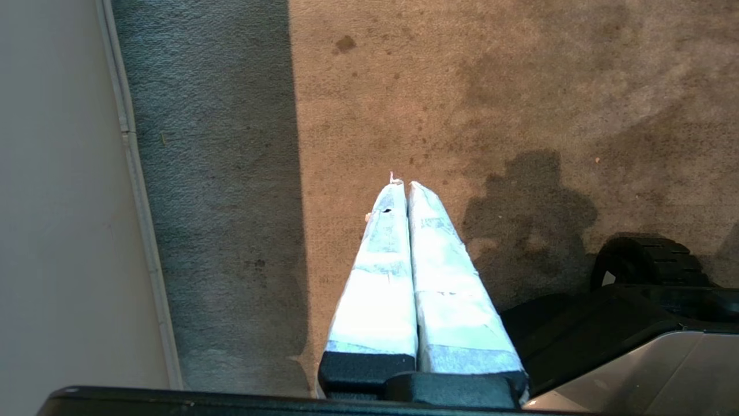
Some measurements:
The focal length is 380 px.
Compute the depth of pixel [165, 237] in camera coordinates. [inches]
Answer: 22.0 inches
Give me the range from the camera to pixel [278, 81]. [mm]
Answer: 494 millimetres
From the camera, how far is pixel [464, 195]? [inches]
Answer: 20.8 inches
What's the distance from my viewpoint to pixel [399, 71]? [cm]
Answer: 48.5 centimetres
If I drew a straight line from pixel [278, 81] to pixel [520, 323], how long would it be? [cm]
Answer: 46.1 centimetres
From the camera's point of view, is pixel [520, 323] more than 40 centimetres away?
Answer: Yep
